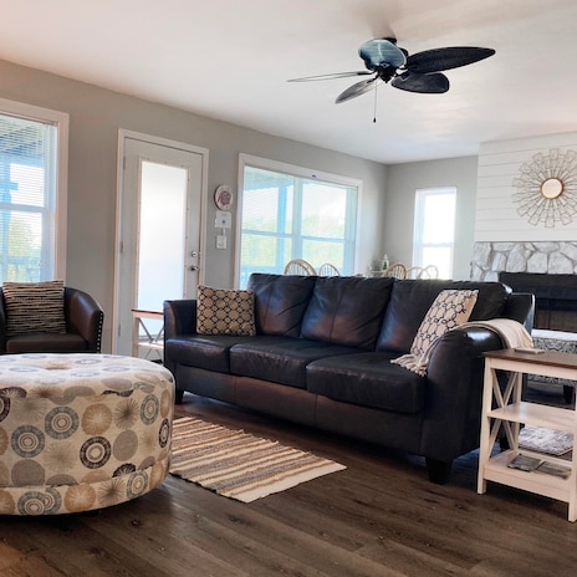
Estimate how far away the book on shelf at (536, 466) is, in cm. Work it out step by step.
Edges: (510, 460), (570, 474)
Real size: about 26.8 cm
Size in pixels = sqrt((570 - 510)^2 + (474 - 460)^2) = 62 px
Focal length: about 580 px
Depth = focal length * real size / size in pixels = 580 * 26.8 / 62 = 250.7 cm
